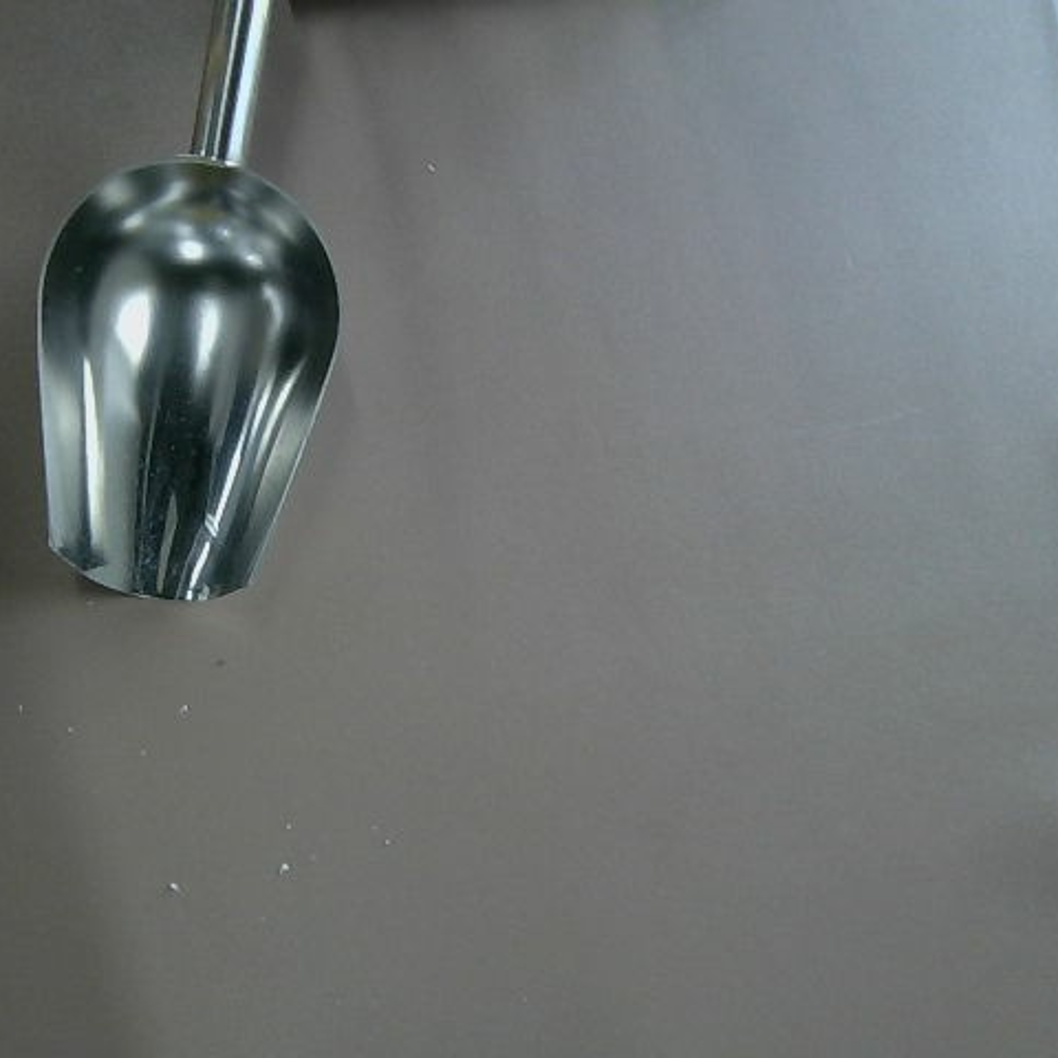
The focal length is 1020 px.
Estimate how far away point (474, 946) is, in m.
0.378
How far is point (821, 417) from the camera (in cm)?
40.5
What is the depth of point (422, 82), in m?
0.388
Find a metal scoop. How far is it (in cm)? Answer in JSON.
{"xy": [186, 395], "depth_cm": 34.6}
